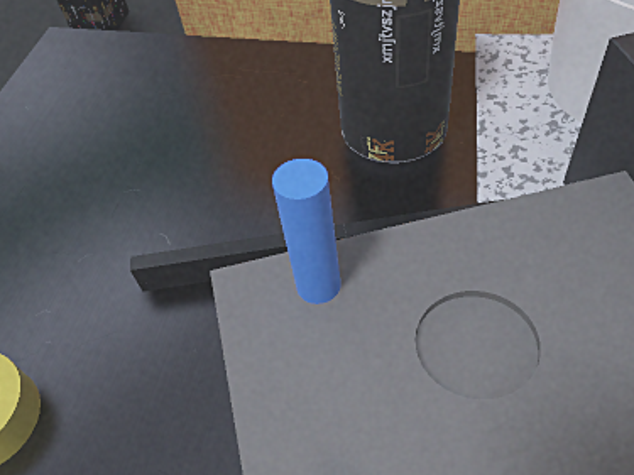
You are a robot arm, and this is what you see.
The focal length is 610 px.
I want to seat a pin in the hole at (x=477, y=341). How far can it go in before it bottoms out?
Around 4 millimetres.
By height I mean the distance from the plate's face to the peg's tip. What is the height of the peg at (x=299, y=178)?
Around 62 millimetres.
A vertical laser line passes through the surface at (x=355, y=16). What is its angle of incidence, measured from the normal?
Around 90°.
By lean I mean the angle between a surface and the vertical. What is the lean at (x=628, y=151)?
Around 0°.
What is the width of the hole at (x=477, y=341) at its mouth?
Around 47 millimetres.
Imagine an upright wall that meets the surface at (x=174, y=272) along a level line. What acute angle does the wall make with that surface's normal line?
Around 89°.
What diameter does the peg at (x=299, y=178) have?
Around 18 millimetres.
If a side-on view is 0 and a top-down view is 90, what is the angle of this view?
Around 51°.
